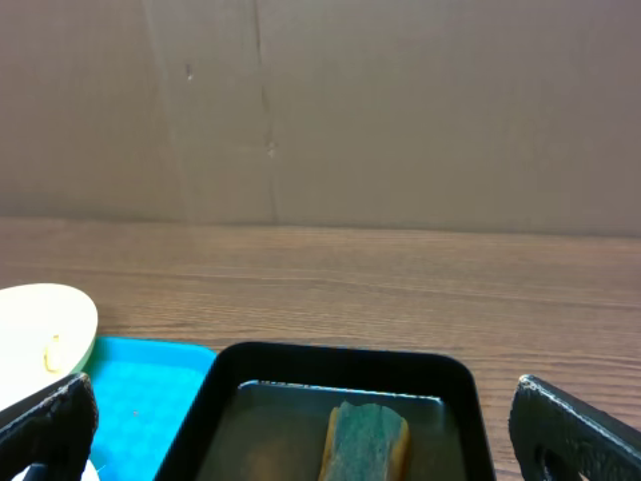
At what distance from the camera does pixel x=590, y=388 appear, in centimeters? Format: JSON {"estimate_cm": 34.6}
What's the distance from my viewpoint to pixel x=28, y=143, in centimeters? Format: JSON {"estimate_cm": 67.3}
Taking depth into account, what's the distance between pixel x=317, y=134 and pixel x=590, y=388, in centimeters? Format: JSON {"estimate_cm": 41.3}
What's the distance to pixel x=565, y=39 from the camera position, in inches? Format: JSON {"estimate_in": 19.3}
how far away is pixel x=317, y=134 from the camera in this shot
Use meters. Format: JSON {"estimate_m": 0.585}
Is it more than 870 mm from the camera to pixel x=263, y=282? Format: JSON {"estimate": false}
